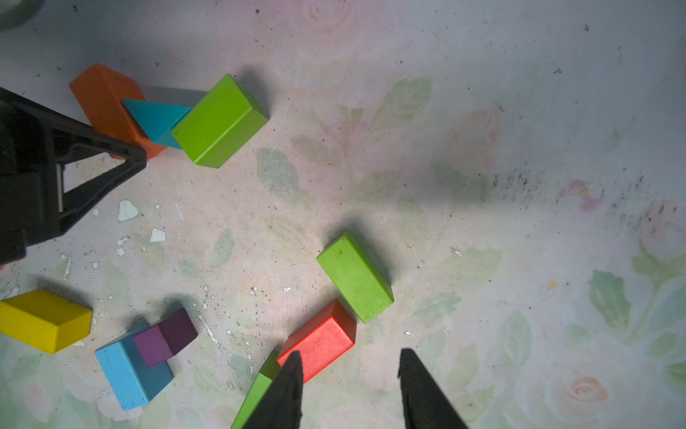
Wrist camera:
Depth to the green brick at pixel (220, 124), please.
178 mm
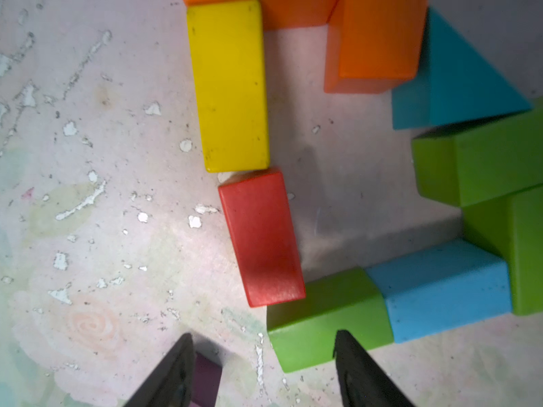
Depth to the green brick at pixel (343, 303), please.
118 mm
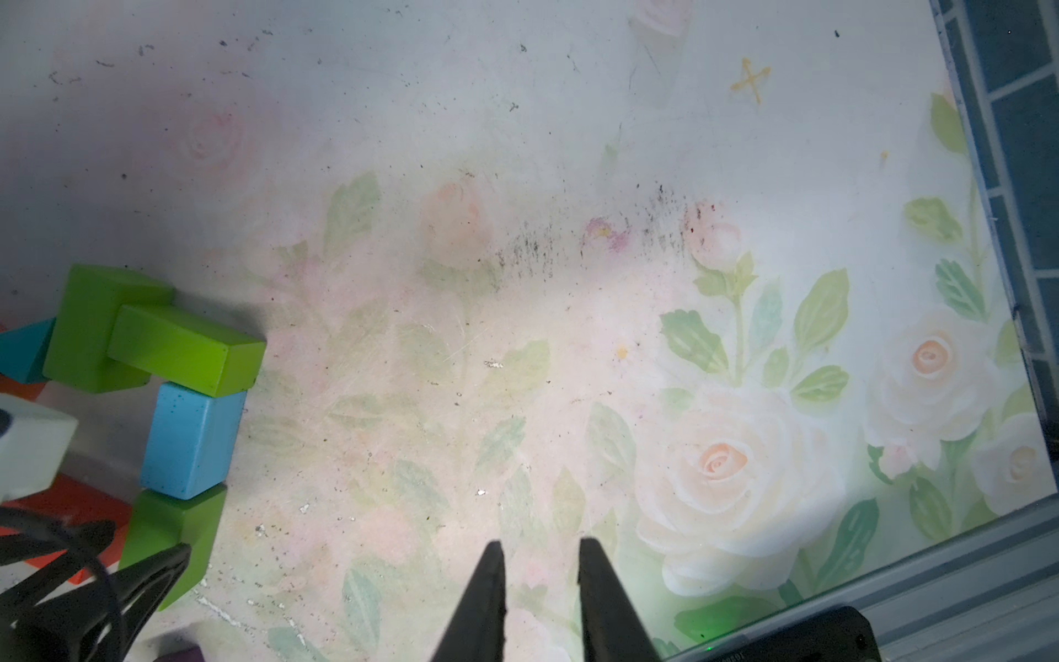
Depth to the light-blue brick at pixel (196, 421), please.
210 mm
